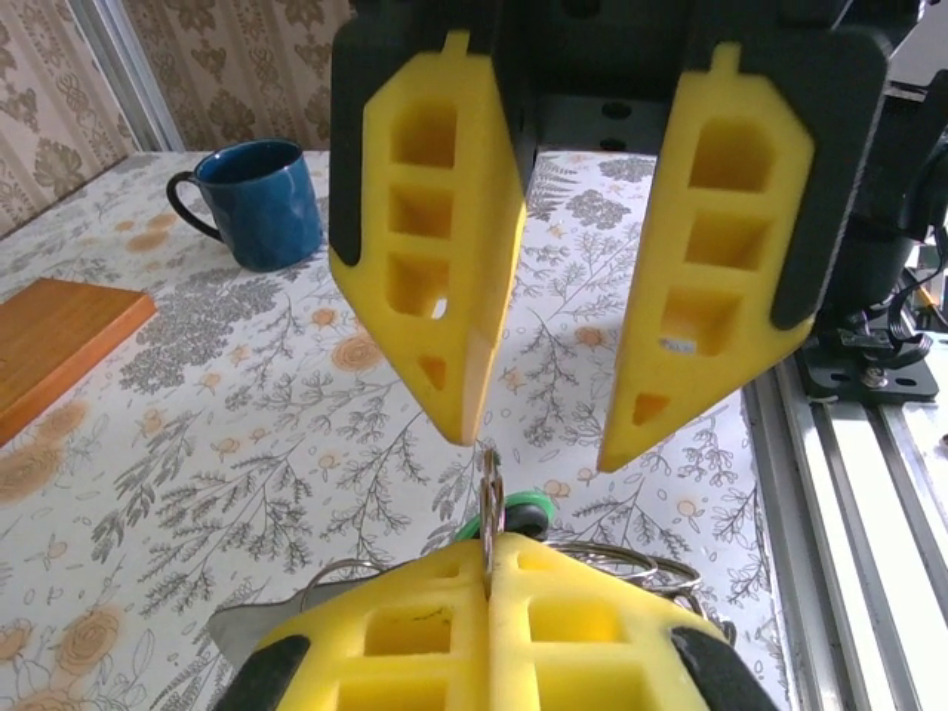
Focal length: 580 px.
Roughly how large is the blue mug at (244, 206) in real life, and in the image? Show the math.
True size ≈ 11.3 cm
Endpoints: (226, 147), (264, 270)
Size in the image = √((264 - 226)² + (270 - 147)²) = 129 px
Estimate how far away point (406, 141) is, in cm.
9.5
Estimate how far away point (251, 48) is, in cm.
68.7
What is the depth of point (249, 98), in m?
0.733
